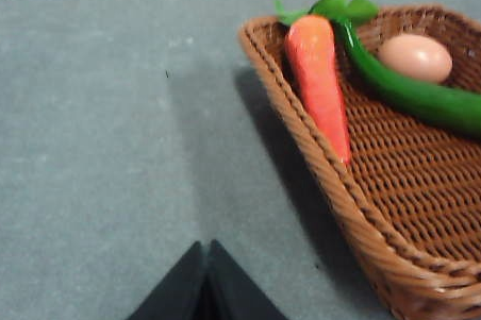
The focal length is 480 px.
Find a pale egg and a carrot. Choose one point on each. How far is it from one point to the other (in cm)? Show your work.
Pale egg: pixel (415, 56), depth ≈ 39.5 cm
Carrot: pixel (319, 79), depth ≈ 35.9 cm
Offset across the image ≈ 8.9 cm
Depth offset = 39.5 - 35.9 = 3.6 cm
Distance = sqrt(offset across the image^2 + depth offset^2) = sqrt(8.9^2 + 3.6^2) = 9.6 cm
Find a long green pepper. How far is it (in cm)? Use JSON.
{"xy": [433, 101], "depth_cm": 35.5}
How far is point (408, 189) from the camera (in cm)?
30.7
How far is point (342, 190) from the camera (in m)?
0.229
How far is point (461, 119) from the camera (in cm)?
33.9
